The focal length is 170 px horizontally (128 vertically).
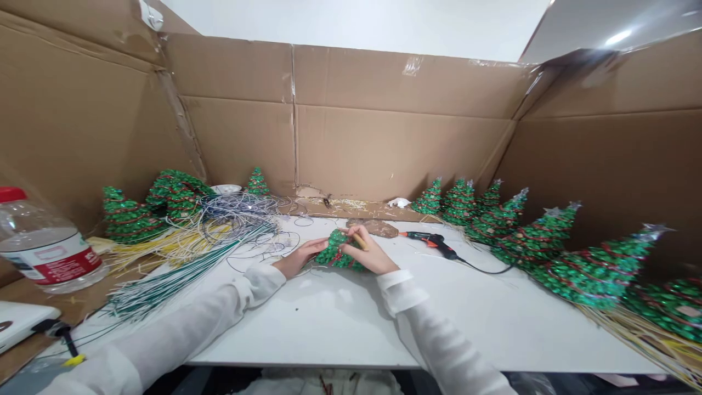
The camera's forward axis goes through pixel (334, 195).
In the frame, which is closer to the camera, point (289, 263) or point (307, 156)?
point (289, 263)

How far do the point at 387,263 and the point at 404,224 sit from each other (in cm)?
32.0

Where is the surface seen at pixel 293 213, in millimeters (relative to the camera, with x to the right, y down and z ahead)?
(-141, 82, 588)

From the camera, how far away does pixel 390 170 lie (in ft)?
2.229

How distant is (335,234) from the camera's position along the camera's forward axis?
35.8 cm

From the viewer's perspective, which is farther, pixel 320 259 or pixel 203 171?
pixel 203 171

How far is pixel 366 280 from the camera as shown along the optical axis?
0.349 m

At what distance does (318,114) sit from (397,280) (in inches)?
24.57

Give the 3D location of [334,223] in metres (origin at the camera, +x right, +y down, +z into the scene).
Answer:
(-0.002, 0.120, 0.562)

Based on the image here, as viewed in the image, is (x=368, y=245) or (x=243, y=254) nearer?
(x=368, y=245)

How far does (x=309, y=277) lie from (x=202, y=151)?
26.50 inches

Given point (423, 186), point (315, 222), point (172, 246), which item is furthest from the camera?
point (423, 186)

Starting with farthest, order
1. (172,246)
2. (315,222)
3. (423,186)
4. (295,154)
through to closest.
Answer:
(423,186) > (295,154) > (315,222) > (172,246)

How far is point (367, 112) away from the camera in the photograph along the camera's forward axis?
56.6 centimetres

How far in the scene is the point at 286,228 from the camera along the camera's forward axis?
1.691ft

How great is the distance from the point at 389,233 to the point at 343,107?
544 mm

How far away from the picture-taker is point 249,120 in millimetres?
574

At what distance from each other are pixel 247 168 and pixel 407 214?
658mm

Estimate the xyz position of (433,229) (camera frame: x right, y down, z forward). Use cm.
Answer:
(31.5, 14.5, 55.3)

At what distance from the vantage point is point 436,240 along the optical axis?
0.474 meters

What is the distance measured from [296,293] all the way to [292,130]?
60.7 centimetres

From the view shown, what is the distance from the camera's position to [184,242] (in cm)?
38.6

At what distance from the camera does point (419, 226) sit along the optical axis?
572 mm
